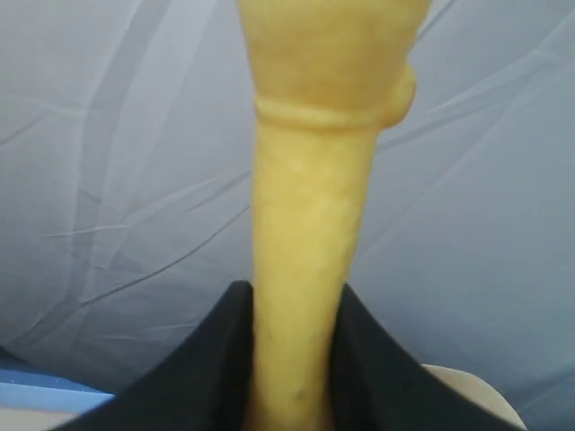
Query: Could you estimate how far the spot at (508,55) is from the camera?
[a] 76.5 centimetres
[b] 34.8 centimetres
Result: [b]
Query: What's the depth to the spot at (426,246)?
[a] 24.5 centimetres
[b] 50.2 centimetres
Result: [b]
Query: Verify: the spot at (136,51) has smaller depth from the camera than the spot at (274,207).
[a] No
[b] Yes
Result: [a]
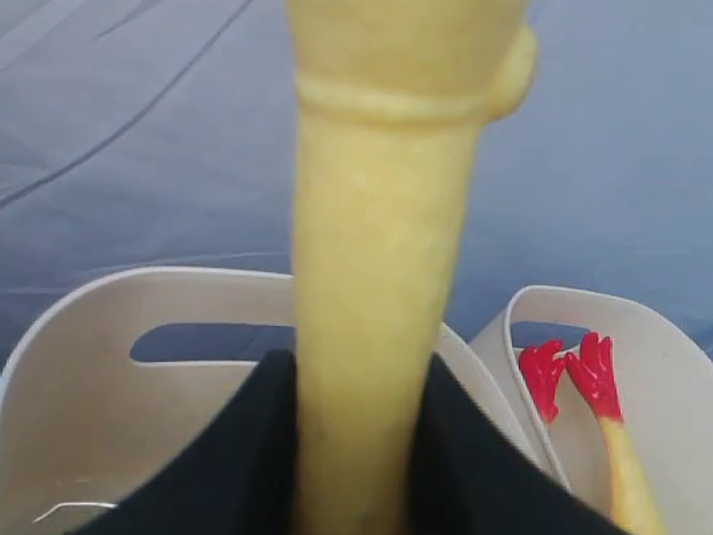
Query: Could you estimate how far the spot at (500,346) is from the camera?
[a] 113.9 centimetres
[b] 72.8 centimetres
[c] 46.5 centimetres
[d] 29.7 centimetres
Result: [d]
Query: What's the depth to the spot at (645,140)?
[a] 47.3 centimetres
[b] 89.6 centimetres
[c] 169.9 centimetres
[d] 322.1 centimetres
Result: [a]
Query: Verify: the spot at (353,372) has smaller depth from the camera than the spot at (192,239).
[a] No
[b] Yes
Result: [b]
